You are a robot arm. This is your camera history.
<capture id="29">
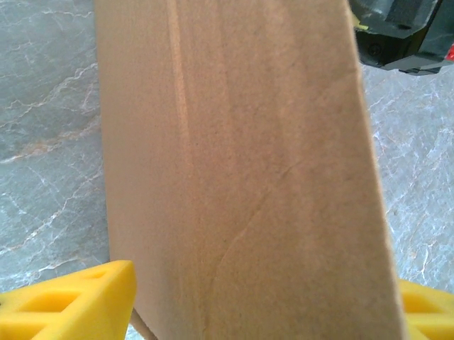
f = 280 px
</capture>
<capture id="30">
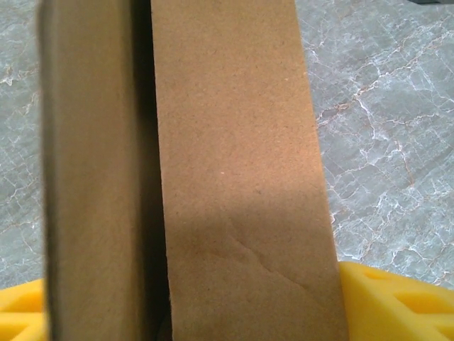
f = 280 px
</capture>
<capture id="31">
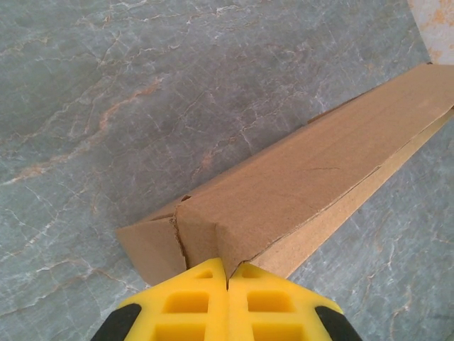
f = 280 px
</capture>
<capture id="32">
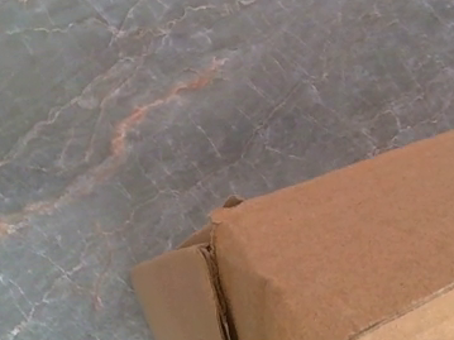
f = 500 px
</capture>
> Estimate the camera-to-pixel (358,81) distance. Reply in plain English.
Depth: 13.0 inches.
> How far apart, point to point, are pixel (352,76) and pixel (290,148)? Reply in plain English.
It's about 2.8 inches.
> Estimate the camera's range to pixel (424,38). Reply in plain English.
Close to 14.0 inches.
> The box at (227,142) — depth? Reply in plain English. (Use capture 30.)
Maybe 3.3 inches.
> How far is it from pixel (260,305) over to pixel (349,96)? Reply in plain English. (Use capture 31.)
My estimate is 17.5 inches.
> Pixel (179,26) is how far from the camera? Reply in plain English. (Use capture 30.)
It's roughly 3.5 inches from the lens.
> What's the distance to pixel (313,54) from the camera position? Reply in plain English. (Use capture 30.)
That's 10.3 inches.
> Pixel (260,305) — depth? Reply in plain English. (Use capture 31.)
2.8 inches, roughly.
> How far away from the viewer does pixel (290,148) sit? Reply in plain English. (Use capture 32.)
11.9 inches or so.
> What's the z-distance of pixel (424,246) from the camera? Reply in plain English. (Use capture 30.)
Maybe 9.2 inches.
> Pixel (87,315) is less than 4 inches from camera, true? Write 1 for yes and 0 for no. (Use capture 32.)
0
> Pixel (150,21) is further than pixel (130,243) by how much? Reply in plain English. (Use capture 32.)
1.6 inches behind.
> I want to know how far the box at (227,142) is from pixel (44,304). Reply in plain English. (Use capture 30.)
That's roughly 2.6 inches.
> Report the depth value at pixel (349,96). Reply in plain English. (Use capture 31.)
Somewhere near 17.4 inches.
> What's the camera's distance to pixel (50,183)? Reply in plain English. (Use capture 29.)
That's 7.9 inches.
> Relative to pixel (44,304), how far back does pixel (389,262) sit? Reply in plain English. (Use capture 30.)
It's 6.3 inches deeper.
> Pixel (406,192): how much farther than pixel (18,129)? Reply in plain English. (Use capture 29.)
I'd say 7.2 inches.
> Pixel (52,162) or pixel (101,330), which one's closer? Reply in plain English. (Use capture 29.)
That's pixel (101,330).
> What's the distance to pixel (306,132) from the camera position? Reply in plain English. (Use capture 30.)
The depth is 3.3 inches.
